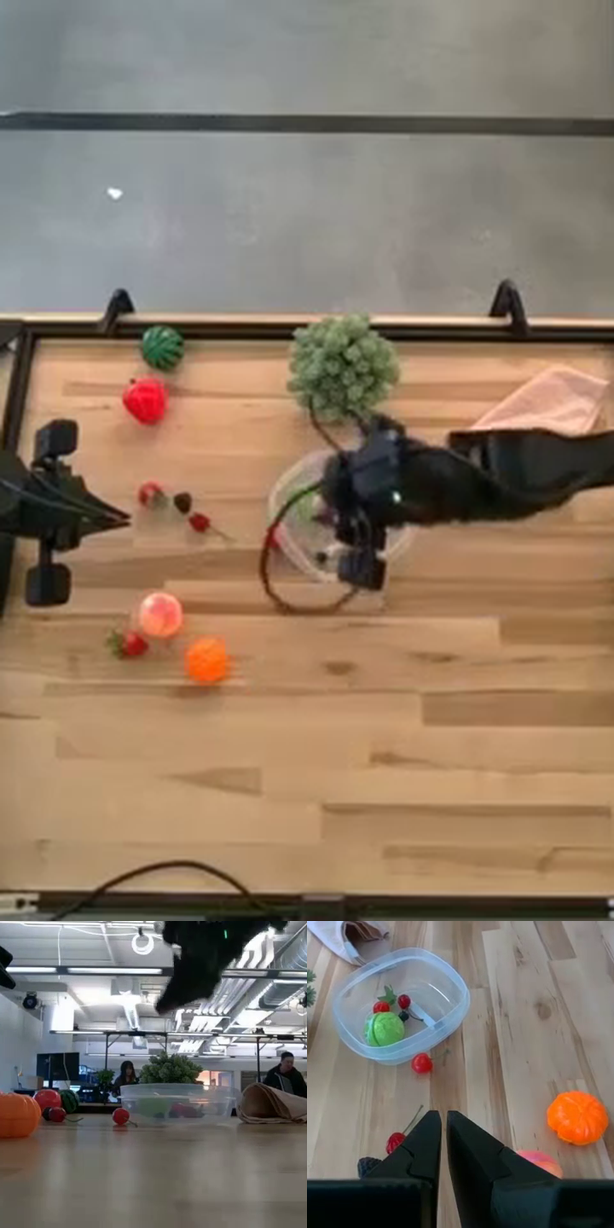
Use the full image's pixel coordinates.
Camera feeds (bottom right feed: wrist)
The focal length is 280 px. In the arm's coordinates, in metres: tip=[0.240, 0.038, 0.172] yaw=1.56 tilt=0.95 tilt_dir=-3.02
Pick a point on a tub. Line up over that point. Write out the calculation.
Tub: pixel (438, 996)
Spot straight below the gripper: (469, 1204)
Offset right in the image: about -0.021 m
Offset up in the image: about 0.290 m
Image right, in the arm's axes = (cos(yaw), sin(yaw)) = (cos(1.56), sin(1.56)) = (0.011, 1.000)
Image up, in the arm's axes = (-sin(yaw), cos(yaw)) = (-1.000, 0.011)
Move = offset right * image right + offset up * image up = -0.021 * (0.011, 1.000) + 0.290 * (-1.000, 0.011) = (-0.290, -0.018) m
Target = tip + move = (0.240, 0.038) + (-0.290, -0.018) = (-0.050, 0.020) m
Length of the move = sqrt((-0.290)^2 + (-0.018)^2) = 0.291 m
Already lined up (within 0.02 m)? 0.291 >= 0.02, so no
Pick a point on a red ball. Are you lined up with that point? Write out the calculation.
Red ball: pixel (420, 1063)
Spot straight below the gripper: (469, 1204)
Offset right in the image: about -0.045 m
Offset up in the image: about 0.160 m
Image right, in the arm's axes = (cos(yaw), sin(yaw)) = (cos(1.56), sin(1.56)) = (0.011, 1.000)
Image up, in the arm's axes = (-sin(yaw), cos(yaw)) = (-1.000, 0.011)
Move = offset right * image right + offset up * image up = -0.045 * (0.011, 1.000) + 0.160 * (-1.000, 0.011) = (-0.160, -0.043) m
Target = tip + move = (0.240, 0.038) + (-0.160, -0.043) = (0.080, -0.005) m
Length of the move = sqrt((-0.160)^2 + (-0.043)^2) = 0.166 m
Lined up (within 0.02 m)? 0.166 >= 0.02, so no
